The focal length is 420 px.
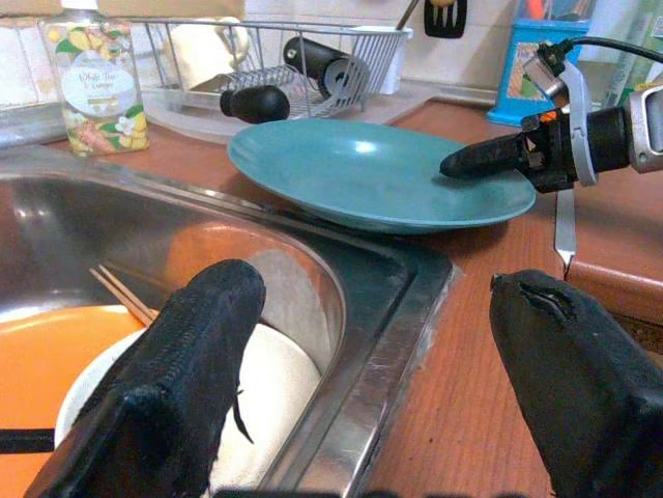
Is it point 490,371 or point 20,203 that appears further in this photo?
point 20,203

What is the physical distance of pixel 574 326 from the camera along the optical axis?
0.071 meters

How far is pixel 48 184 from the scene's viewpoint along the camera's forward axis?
1.202ft

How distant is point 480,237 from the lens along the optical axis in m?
0.314

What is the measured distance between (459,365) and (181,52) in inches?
20.23

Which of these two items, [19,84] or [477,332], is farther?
[19,84]

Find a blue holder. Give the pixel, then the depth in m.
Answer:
(519, 39), 0.597 m

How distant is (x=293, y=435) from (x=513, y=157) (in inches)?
11.02

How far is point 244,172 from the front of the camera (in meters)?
0.298

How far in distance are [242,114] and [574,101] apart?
32.2 cm

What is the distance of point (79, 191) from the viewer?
368mm

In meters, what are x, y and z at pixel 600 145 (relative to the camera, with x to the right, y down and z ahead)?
(0.198, -0.079, 0.309)

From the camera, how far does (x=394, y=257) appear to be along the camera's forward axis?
10.86 inches

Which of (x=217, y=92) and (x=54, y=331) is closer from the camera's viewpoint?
(x=54, y=331)

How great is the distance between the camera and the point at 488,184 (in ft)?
1.180

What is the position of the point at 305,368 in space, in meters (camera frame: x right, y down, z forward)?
(-0.020, 0.077, 0.274)

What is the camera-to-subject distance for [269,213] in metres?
0.321

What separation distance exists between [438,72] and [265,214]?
2.071ft
